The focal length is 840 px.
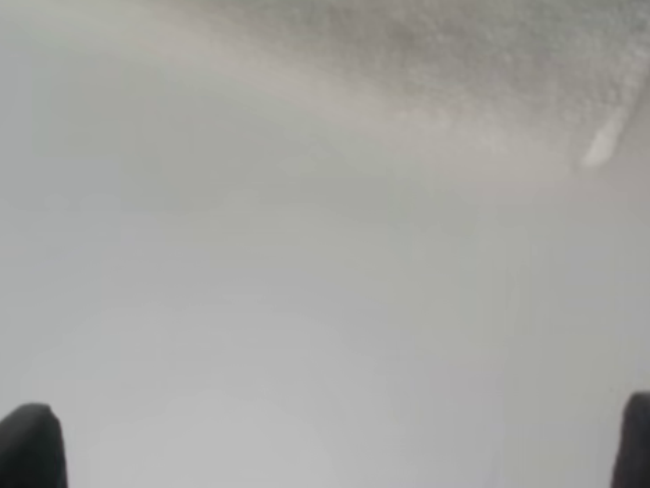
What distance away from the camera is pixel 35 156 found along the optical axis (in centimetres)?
22.6

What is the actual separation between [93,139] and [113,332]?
5.4 centimetres

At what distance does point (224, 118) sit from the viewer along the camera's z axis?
21.5cm

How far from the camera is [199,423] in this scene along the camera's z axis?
0.236 meters

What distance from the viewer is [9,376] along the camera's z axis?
24.2cm

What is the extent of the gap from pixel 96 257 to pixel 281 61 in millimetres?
74

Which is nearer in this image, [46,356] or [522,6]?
[522,6]

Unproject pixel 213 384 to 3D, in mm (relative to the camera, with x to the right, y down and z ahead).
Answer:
(-31, 39, 232)

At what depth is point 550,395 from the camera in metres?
0.218

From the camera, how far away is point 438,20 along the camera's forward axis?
0.206 m

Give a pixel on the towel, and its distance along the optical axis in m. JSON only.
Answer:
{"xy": [410, 3], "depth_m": 0.206}

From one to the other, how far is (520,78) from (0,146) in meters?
0.137

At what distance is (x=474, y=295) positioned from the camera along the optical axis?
21.5 centimetres

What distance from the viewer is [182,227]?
0.223 meters

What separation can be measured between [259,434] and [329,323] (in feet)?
0.127

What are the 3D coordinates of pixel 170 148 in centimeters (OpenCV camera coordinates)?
(-4.0, -2.5, 21.9)
